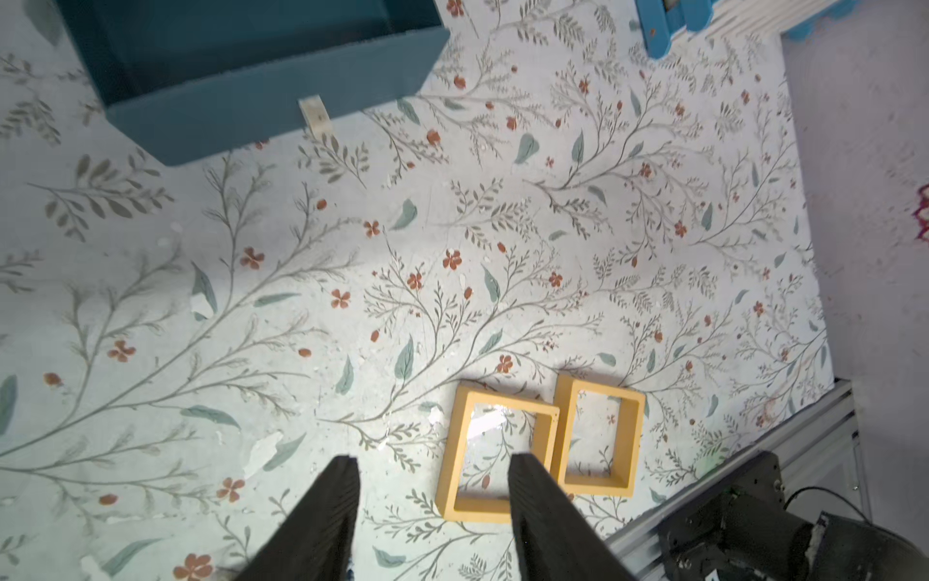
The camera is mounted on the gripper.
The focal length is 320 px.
Query: tcp to the yellow box at (617, 485) along the approach axis, how far
Roughly is fine.
Result: 13 centimeters.
Query: Report the horizontal and vertical correction that brings the gripper in line with the yellow box at (617, 485). Roughly is fine.
Result: 16 centimeters right, then 20 centimeters down.
